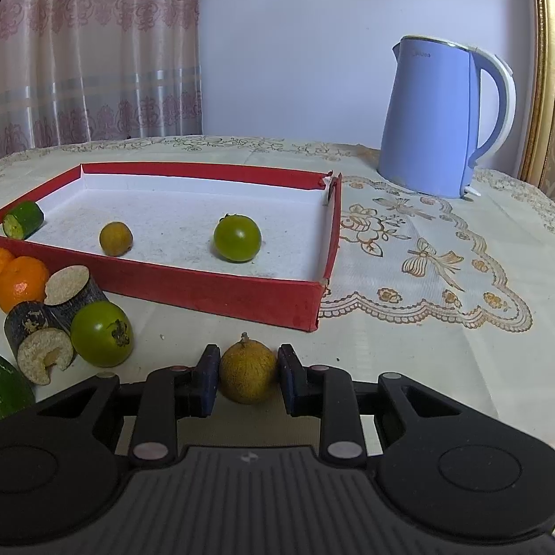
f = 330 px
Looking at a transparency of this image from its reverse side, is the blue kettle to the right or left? Left.
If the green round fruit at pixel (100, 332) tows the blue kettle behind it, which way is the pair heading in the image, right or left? Left.
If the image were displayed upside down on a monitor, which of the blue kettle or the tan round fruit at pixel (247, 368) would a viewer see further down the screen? The blue kettle.
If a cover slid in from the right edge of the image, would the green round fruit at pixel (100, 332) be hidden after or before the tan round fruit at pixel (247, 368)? After.
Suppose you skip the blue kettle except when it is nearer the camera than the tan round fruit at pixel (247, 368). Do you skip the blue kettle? Yes.
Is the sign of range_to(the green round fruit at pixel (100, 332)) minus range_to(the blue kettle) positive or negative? Negative.
